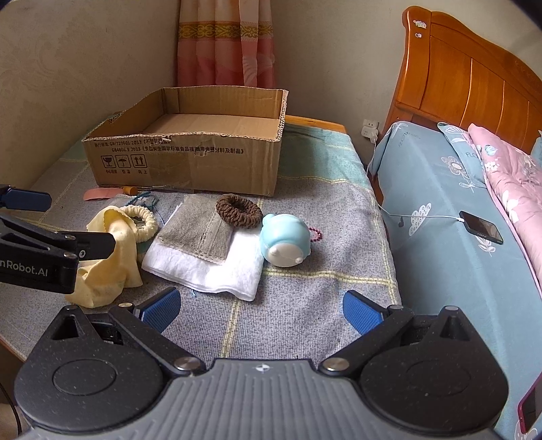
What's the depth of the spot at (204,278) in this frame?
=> The depth at the spot at (204,278) is 21.5 cm.
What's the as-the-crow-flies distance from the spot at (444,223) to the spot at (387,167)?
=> A string stretched from the spot at (444,223) to the spot at (387,167) would measure 52.6 cm.
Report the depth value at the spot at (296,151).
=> Judging by eye, the spot at (296,151) is 38.7 cm from the camera.
